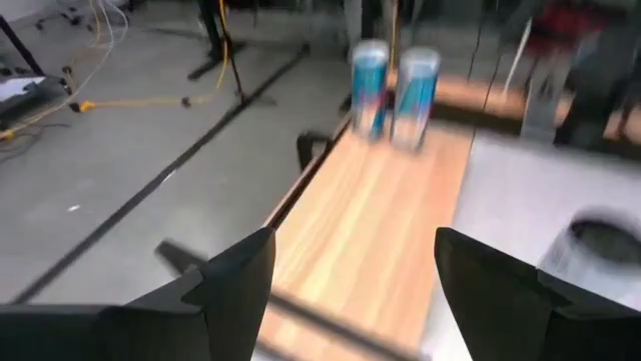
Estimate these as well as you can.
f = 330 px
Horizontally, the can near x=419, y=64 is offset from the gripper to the right.
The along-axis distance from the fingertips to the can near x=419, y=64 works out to 34.5 cm.
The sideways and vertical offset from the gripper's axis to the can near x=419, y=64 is 11.1 cm to the right and 5.7 cm up.
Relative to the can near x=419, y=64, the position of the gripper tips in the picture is lower.
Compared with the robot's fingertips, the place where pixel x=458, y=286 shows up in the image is lower.
